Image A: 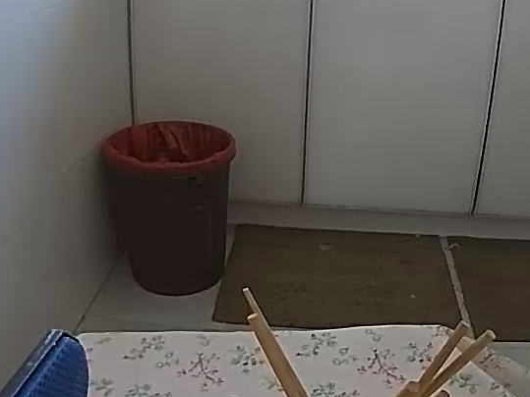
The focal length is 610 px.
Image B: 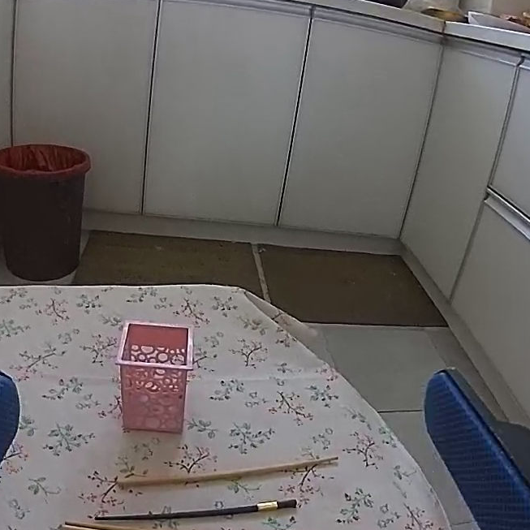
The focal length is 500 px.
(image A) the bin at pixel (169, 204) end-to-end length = 37.4 cm
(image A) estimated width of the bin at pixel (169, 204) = 23.9 cm
